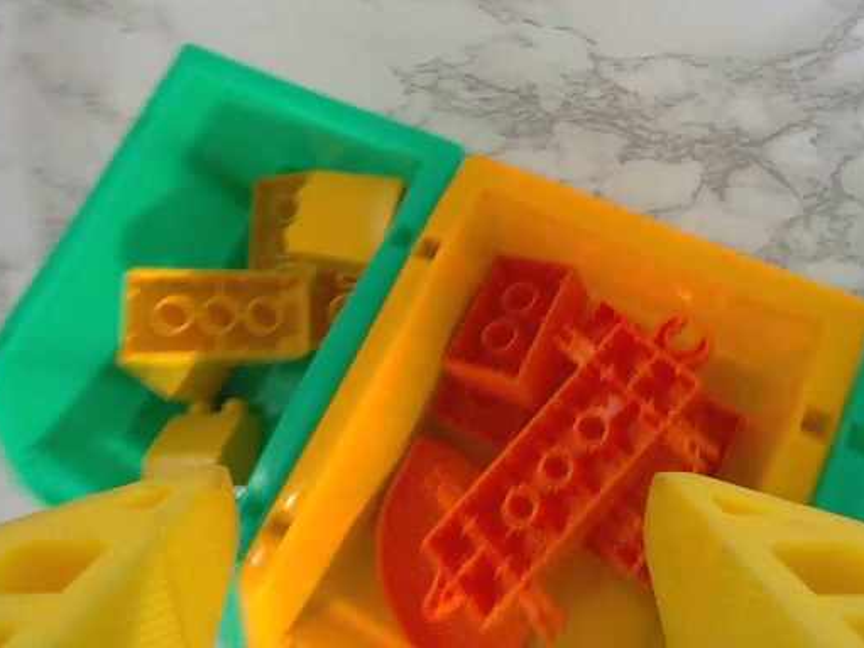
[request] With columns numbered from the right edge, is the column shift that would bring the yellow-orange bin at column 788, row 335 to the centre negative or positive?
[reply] Positive.
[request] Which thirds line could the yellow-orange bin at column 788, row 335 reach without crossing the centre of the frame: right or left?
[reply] Right.
